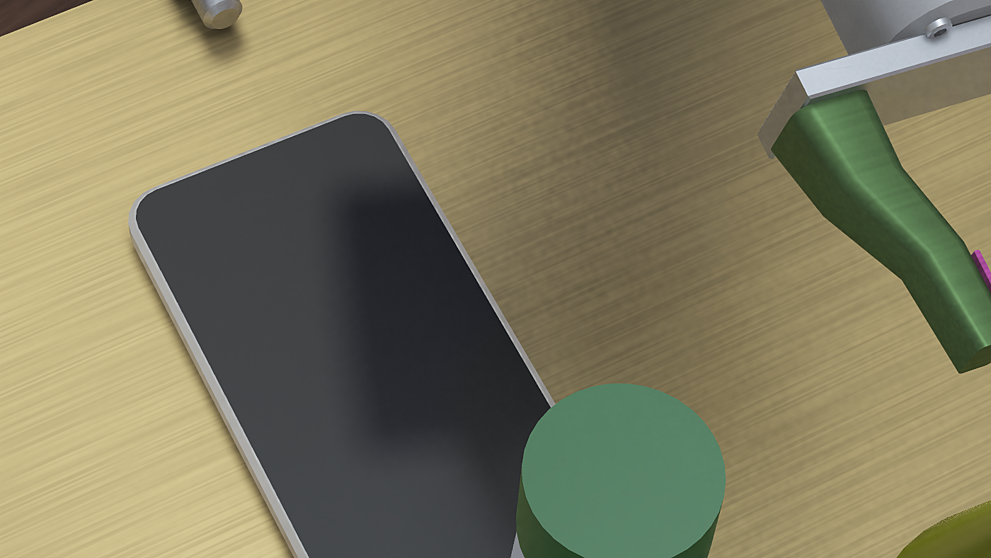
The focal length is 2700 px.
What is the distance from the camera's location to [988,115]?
28.11 inches

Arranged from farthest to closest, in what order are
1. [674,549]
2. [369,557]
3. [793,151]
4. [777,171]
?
[777,171], [369,557], [793,151], [674,549]

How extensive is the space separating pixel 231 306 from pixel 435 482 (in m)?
0.07

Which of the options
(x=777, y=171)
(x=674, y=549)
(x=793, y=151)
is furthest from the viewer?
(x=777, y=171)

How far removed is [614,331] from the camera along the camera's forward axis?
0.68 meters

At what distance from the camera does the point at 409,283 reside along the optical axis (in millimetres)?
670

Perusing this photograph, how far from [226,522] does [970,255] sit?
24.0 cm

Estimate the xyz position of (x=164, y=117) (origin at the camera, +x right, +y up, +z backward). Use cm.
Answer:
(-8.6, 4.2, -70.2)

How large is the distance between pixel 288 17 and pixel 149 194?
0.07m

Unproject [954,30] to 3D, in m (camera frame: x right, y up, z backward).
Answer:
(0.081, 0.044, -0.475)

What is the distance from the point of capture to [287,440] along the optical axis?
64.6cm

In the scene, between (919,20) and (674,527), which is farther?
(919,20)

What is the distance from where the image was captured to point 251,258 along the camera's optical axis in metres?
0.67

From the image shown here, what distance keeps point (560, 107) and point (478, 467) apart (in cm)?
11.3

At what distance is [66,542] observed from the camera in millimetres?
639

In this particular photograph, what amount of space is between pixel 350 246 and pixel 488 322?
0.134ft

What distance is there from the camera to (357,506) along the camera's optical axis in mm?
638

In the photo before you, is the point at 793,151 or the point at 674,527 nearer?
the point at 674,527

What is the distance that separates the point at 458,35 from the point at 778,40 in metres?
0.09

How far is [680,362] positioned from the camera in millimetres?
671

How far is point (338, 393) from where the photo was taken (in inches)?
25.72

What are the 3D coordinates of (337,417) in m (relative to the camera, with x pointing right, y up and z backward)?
(-0.038, -0.033, -0.650)

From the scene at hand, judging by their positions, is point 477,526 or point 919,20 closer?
point 919,20
